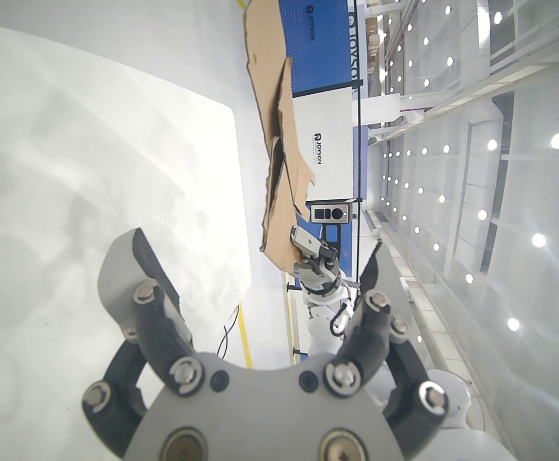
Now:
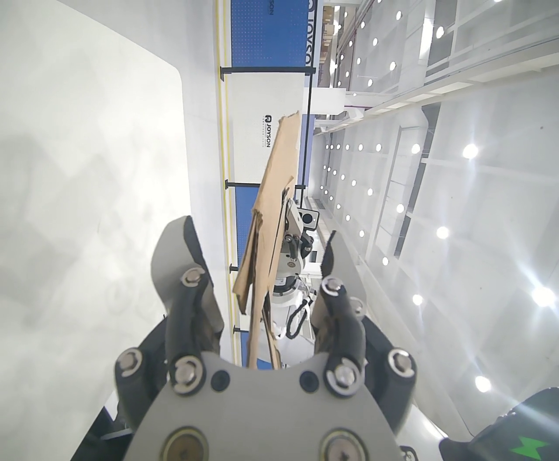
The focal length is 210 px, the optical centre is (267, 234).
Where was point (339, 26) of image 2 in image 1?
[385, 34]
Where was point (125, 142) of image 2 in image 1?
[186, 173]
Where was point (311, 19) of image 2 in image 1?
[353, 34]
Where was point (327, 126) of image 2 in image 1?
[382, 135]
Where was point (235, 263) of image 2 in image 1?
[292, 282]
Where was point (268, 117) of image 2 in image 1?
[317, 135]
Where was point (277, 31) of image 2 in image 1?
[320, 53]
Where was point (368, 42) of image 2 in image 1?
[419, 42]
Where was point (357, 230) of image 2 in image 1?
[430, 243]
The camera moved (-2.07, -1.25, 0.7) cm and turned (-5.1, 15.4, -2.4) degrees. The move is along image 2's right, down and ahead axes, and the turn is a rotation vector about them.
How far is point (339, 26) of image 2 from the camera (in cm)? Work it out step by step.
Same point in image 1: (385, 34)
Lens distortion: too large to triangulate
Estimated depth ≈ 528.1 cm
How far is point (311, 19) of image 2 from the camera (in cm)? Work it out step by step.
Same point in image 1: (353, 34)
Lens distortion: too large to triangulate
Estimated depth ≈ 228.9 cm
